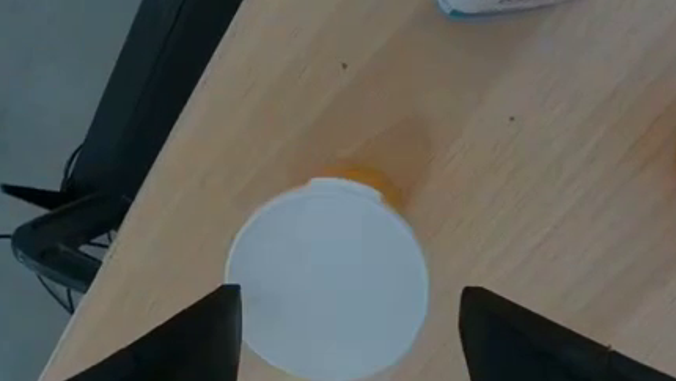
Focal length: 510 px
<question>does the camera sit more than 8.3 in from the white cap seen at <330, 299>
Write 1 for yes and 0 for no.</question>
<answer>0</answer>
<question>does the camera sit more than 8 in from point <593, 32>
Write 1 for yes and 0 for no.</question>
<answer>0</answer>
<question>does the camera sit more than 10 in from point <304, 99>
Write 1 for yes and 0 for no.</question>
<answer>0</answer>
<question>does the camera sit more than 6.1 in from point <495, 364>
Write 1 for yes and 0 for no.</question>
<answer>0</answer>
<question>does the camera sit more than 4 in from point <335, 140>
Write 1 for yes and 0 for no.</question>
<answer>1</answer>
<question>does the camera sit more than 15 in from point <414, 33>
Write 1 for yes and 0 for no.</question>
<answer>0</answer>
